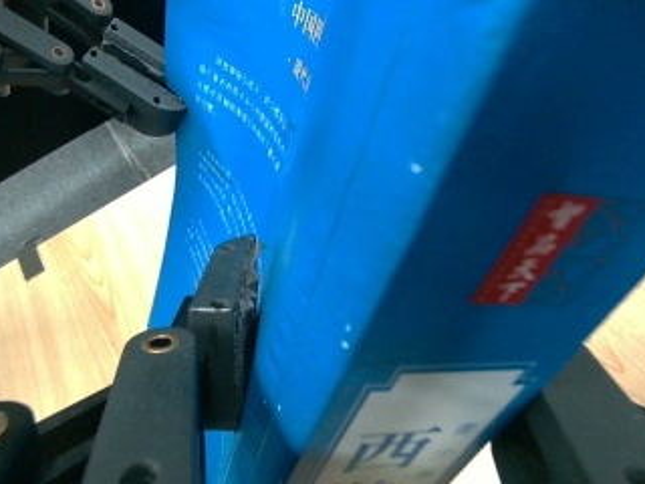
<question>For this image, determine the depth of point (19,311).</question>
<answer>Around 40.1 centimeters.</answer>
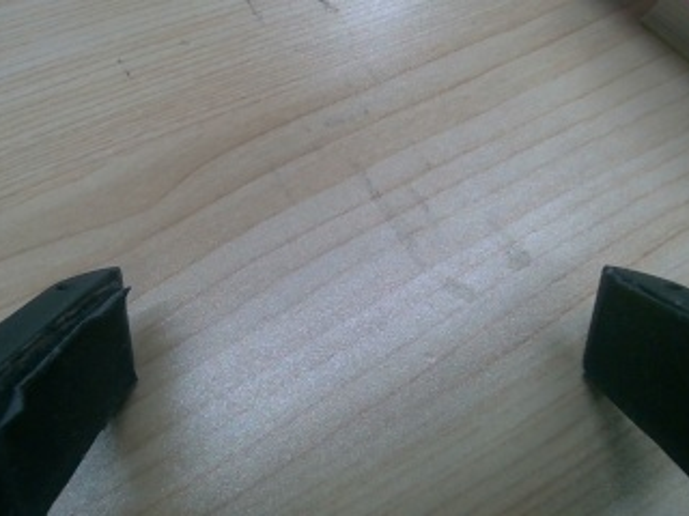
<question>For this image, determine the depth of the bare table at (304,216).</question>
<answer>Around 11.3 centimeters.</answer>
